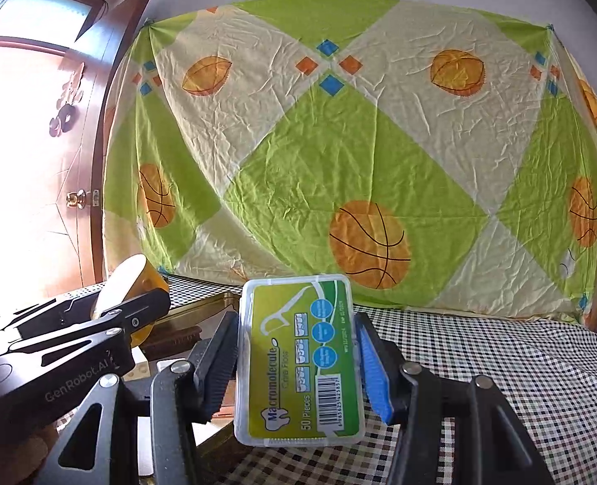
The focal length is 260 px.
Prompt: Of the spot at (122, 267) and the spot at (425, 87), which has the smaller depth?
Response: the spot at (122, 267)

Prompt: Of the spot at (372, 352) and the spot at (361, 67), which has the smaller depth?
Response: the spot at (372, 352)

Prompt: What is the Euclidean distance between the spot at (361, 67) and the spot at (122, 267)?
Response: It's about 20.3 inches.

Prompt: Estimate how far from the lens the spot at (236, 176) is.
Response: Roughly 19.9 inches from the viewpoint.

